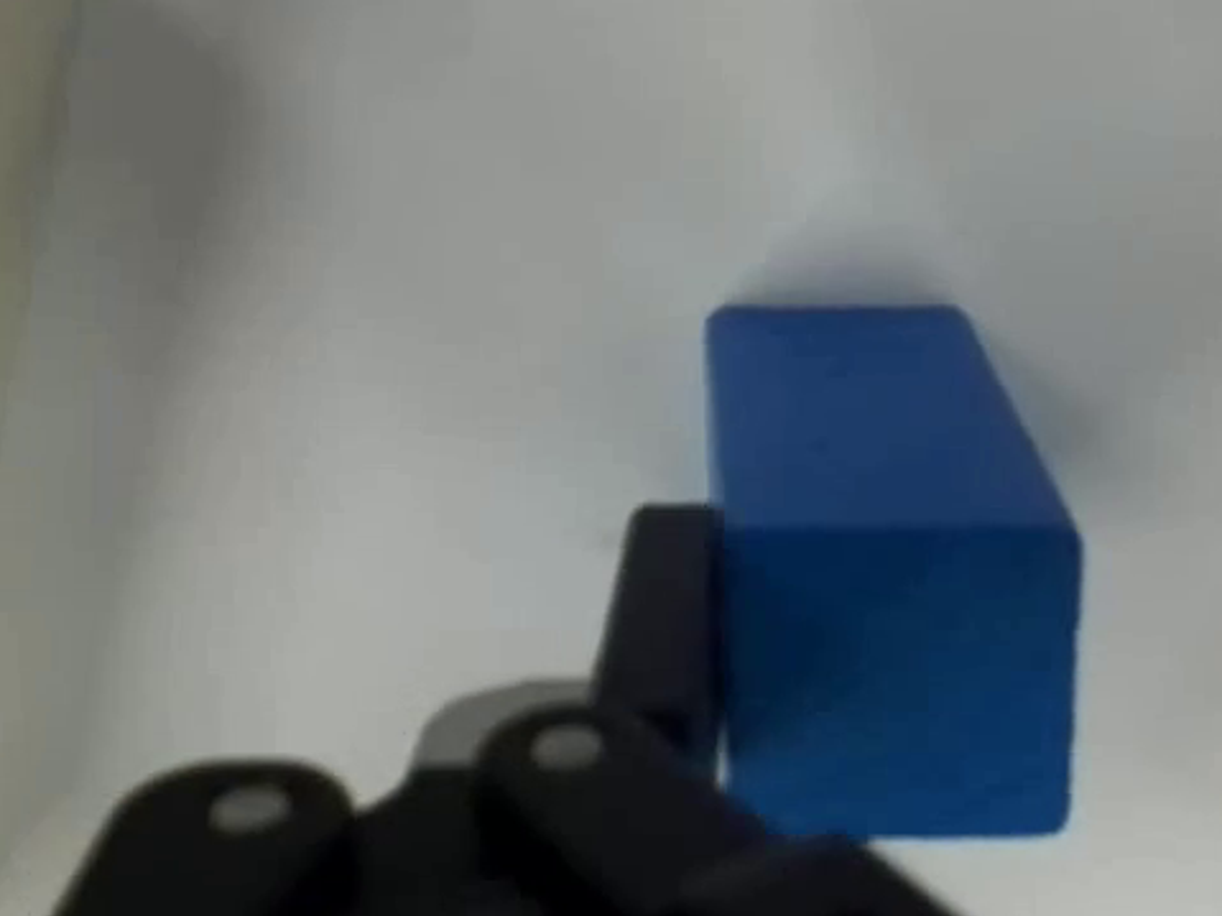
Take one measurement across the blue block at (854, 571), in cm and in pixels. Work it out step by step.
Actual span ≈ 2.9 cm
Edge pixels: (720, 571), (1080, 571)
Apparent span = 1080 − 720 = 360 px
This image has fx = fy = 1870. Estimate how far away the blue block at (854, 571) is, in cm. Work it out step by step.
Depth = focal length × actual span / apparent span = 1870 × 2.9 / 360 = 15.1 cm
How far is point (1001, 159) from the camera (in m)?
0.206
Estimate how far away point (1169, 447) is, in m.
0.218
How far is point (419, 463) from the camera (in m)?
0.214
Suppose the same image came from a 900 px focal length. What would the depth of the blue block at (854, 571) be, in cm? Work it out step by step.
Depth = focal length × actual span / apparent span = 900 × 2.9 / 360 = 7.2 cm
